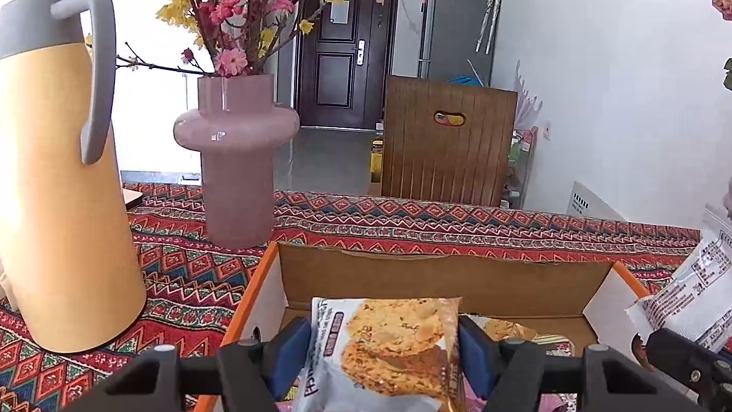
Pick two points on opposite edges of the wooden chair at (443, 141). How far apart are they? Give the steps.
Physical size ≈ 37.5 cm
Endpoints: (383, 135), (509, 148)
Size in the image = √((509 - 383)² + (148 - 135)²) = 127 px
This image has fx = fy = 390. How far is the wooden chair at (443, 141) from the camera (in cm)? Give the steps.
Distance = focal length · physical size / size in the image = 390 · 37.5 / 127 = 115.2 cm
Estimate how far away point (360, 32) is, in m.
4.210
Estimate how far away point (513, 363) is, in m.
0.090
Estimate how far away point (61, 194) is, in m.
0.202
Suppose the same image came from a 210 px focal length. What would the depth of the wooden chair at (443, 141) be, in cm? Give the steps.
Distance = focal length · physical size / size in the image = 210 · 37.5 / 127 = 62.0 cm
